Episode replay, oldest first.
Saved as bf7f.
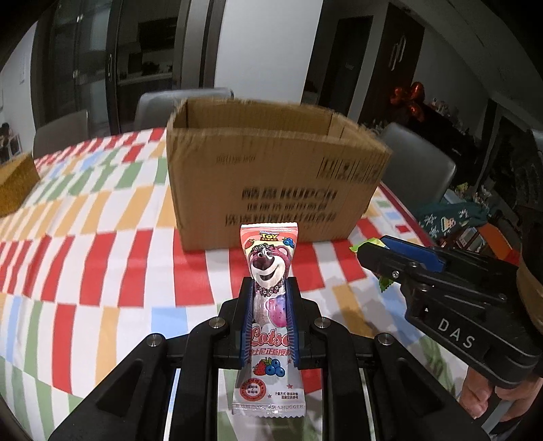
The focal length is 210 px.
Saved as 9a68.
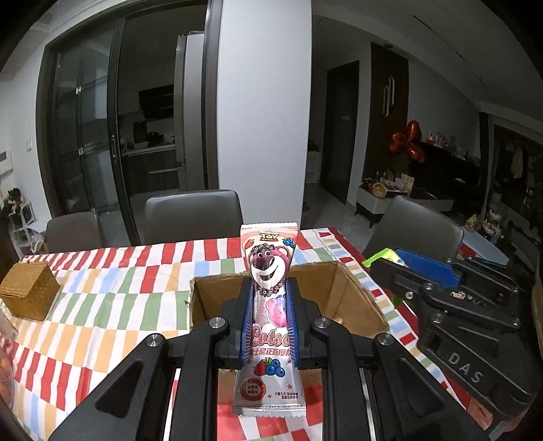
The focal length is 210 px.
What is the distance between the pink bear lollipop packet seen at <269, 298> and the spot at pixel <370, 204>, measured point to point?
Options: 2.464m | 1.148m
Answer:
2.464m
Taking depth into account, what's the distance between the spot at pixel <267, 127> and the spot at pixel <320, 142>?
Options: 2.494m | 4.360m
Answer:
2.494m
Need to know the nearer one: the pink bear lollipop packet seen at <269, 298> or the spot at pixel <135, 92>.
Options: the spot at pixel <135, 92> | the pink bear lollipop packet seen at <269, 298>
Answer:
the pink bear lollipop packet seen at <269, 298>
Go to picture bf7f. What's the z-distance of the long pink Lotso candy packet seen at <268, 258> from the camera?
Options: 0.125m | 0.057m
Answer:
0.125m
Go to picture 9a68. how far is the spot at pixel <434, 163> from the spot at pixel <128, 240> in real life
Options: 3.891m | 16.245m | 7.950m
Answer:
3.891m
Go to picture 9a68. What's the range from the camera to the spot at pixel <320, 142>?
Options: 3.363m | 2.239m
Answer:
3.363m
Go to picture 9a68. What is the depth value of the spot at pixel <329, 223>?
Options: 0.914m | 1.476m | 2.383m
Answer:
2.383m
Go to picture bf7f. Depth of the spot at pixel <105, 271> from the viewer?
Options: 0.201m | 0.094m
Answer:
0.201m
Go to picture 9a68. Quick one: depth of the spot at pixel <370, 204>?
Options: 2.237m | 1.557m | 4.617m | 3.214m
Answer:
2.237m
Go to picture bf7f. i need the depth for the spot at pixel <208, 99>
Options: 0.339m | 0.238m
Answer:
0.238m
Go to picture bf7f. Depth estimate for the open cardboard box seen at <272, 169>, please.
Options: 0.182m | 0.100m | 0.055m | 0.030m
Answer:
0.182m
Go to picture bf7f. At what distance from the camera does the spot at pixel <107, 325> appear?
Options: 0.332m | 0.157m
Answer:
0.157m
